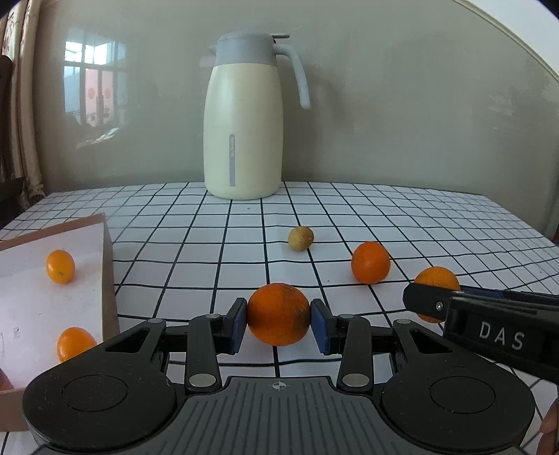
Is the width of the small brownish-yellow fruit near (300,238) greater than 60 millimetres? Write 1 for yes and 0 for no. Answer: 0
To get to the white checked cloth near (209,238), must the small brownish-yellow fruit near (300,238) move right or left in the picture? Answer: left
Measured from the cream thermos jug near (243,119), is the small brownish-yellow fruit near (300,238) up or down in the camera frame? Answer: down
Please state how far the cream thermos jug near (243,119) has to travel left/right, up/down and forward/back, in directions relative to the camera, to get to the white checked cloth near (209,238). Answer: left by 29 millimetres / down by 171 millimetres / back by 47 millimetres
